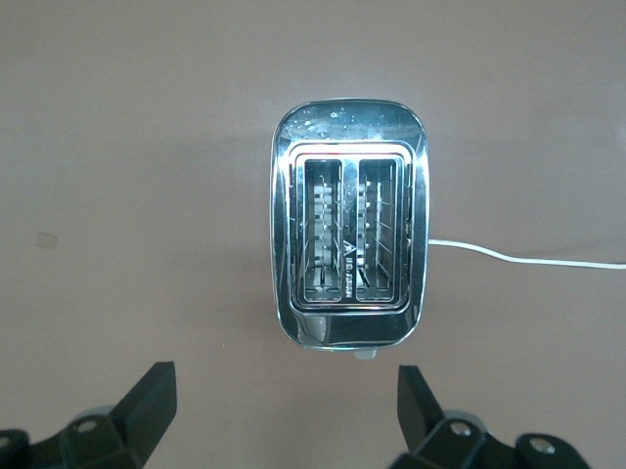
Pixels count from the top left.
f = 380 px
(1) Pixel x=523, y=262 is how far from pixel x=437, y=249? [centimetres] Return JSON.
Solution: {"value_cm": 13.1}
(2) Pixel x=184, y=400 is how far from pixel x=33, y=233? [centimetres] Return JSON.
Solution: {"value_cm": 33.7}
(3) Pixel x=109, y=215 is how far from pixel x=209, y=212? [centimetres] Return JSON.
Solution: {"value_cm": 14.9}
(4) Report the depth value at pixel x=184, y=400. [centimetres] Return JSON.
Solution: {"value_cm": 58.4}
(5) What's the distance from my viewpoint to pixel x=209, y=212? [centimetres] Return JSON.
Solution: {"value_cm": 55.0}
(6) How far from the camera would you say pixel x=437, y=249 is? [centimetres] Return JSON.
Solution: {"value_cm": 55.8}
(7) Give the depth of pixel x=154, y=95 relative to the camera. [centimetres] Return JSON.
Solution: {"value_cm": 53.1}
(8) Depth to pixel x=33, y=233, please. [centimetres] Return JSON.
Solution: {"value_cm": 55.3}
